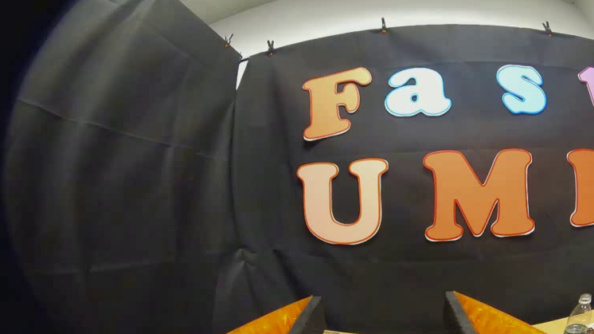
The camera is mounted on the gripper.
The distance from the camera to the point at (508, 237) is 54 centimetres.
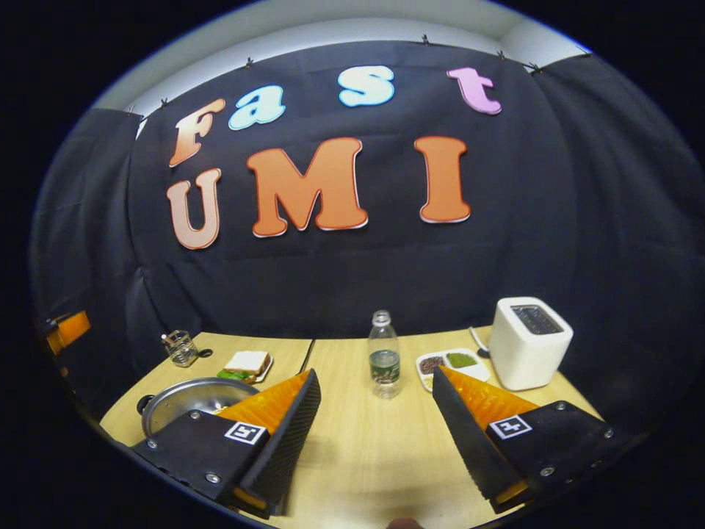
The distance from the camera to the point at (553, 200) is 56 centimetres.
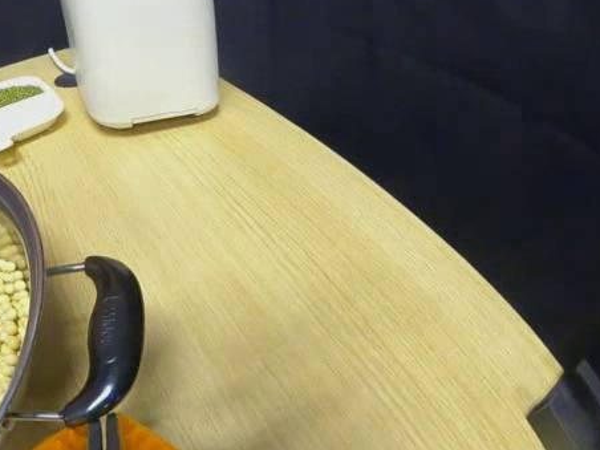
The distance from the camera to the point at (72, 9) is 26 centimetres.
